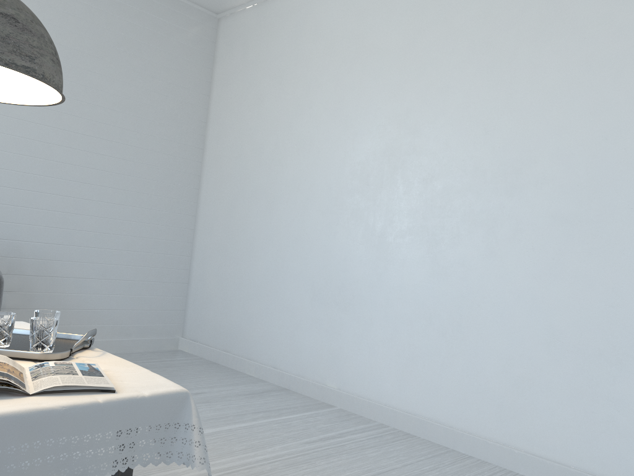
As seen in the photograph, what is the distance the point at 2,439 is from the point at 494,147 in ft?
10.6

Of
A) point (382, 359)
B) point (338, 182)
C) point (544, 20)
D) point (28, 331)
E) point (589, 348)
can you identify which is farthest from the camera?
point (338, 182)

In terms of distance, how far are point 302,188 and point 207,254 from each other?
4.93ft

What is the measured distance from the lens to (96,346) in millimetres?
5298

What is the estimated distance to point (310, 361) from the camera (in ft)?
15.1

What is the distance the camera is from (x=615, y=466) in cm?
297

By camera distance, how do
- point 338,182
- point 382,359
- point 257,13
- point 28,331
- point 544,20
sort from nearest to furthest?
point 28,331 → point 544,20 → point 382,359 → point 338,182 → point 257,13

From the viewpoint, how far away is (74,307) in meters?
5.15

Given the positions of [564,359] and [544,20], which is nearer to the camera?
[564,359]

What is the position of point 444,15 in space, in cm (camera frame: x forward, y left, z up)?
(399, -93, 168)

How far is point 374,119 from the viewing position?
14.3 feet

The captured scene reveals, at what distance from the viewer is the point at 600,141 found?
316 centimetres

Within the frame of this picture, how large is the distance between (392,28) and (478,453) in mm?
3171

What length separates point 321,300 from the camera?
4592 millimetres

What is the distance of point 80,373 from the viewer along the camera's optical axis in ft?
5.32

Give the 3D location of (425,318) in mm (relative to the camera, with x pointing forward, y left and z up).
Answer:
(3874, -762, -500)

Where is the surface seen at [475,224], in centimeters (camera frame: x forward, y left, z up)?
(367, -106, 16)

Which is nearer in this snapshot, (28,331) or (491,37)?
(28,331)

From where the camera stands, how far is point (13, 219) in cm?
473

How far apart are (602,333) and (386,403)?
1604mm

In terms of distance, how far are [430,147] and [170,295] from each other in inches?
129

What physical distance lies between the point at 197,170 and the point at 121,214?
3.29 ft

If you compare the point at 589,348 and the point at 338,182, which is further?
the point at 338,182
